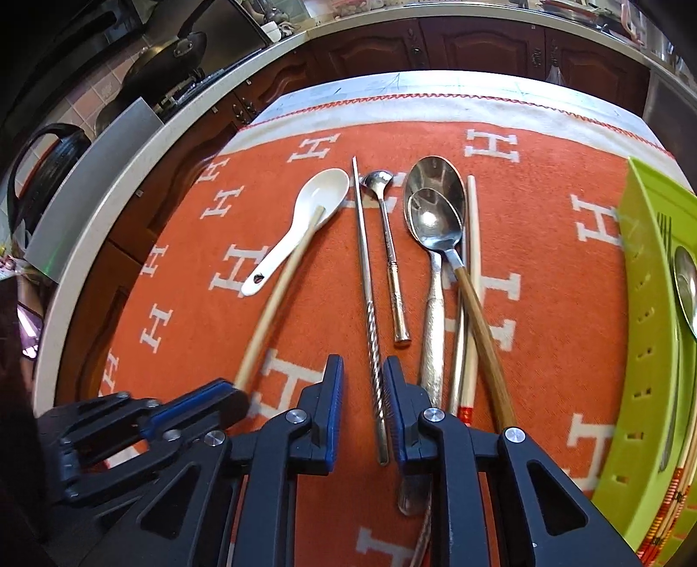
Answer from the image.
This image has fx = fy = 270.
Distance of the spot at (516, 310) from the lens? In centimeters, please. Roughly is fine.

12 cm

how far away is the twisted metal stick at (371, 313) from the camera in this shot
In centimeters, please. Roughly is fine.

14 cm

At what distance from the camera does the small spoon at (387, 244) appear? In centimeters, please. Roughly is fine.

16 cm

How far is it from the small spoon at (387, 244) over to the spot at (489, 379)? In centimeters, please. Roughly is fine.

10 cm

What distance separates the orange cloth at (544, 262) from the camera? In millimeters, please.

128 mm

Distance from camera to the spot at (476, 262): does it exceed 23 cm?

No

